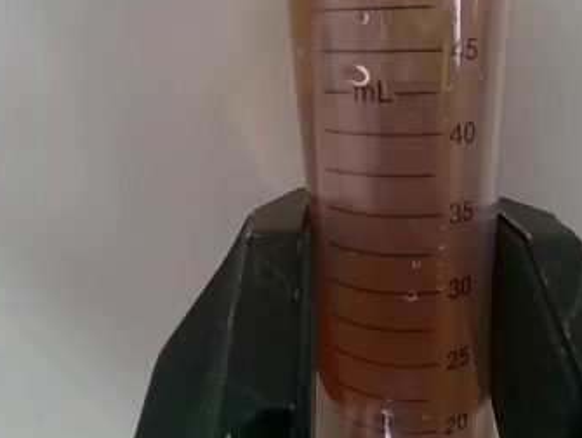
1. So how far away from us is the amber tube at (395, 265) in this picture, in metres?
0.078 m
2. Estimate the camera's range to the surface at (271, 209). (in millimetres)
87 mm
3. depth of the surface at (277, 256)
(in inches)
3.0 in
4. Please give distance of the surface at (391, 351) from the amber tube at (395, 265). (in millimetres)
12 mm
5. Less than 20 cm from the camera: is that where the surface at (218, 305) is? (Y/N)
Y
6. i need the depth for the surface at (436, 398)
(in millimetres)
84 mm
